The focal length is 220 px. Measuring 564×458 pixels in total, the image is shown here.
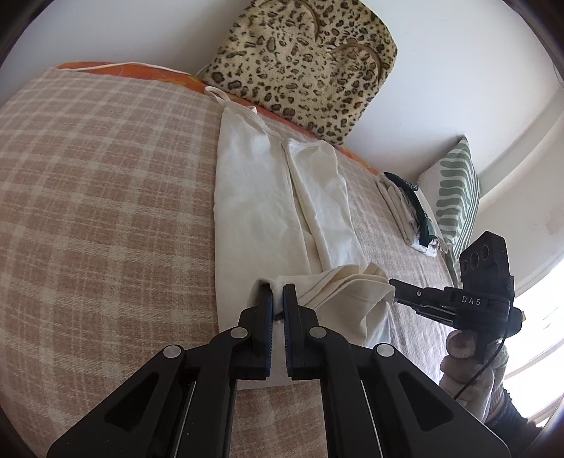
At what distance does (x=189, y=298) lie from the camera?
134 millimetres

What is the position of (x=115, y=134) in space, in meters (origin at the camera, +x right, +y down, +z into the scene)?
(-0.171, -0.105, 0.161)

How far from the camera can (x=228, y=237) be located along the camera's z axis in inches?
6.82

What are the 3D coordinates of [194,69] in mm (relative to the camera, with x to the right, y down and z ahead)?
(-178, -348, 335)

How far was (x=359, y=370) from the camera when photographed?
63mm

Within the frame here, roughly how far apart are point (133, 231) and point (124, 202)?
2.8 cm

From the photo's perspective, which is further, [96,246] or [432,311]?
[432,311]

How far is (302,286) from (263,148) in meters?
0.197

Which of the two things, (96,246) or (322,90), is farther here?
(322,90)

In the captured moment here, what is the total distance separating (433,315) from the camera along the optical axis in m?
0.198

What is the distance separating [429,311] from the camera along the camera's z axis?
0.201 meters

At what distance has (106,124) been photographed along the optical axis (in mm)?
160

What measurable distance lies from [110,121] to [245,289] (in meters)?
0.235

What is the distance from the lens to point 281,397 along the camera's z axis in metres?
0.125

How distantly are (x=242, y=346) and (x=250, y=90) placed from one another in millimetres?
428

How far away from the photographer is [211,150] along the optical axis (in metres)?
0.226

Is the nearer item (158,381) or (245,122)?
(158,381)

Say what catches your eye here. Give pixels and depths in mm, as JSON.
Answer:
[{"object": "hem", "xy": [345, 282], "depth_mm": 137}, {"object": "green striped pillow", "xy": [454, 190], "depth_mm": 673}, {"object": "checked bed cover", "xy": [98, 197], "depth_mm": 126}, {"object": "long white strappy garment", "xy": [253, 197], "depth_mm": 214}, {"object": "leopard-print cushion", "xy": [303, 60], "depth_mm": 340}]
